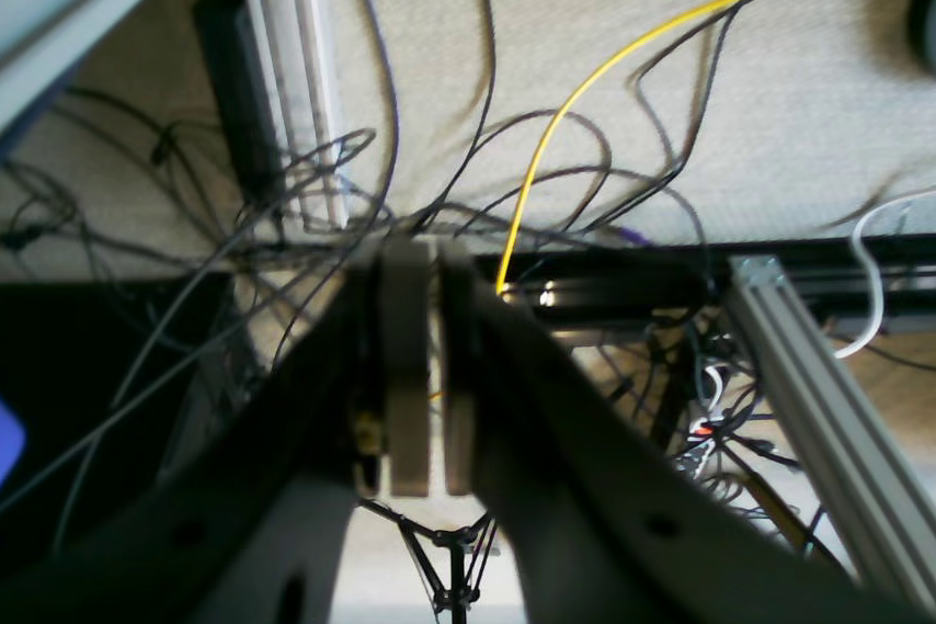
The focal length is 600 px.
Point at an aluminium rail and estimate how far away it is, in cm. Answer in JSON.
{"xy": [832, 412], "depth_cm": 59.7}
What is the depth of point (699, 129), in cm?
67.4
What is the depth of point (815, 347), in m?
0.662
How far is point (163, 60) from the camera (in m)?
0.618
